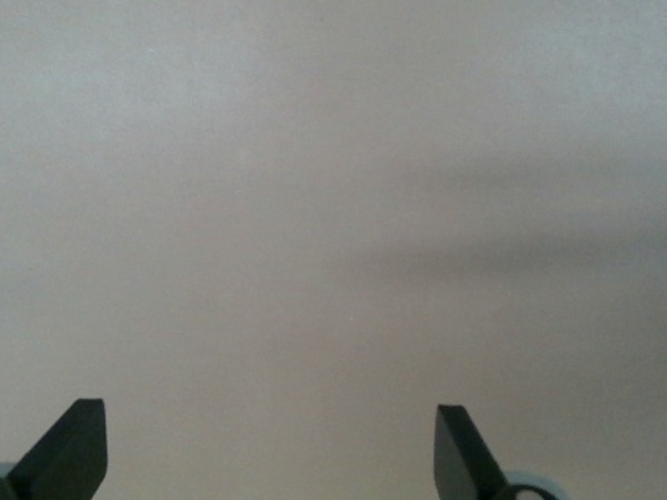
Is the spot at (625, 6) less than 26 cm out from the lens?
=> no
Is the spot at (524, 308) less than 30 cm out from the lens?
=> no
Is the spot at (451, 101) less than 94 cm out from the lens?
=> yes
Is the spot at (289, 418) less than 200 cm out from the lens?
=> yes
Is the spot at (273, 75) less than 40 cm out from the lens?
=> no
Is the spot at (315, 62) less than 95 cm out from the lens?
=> yes
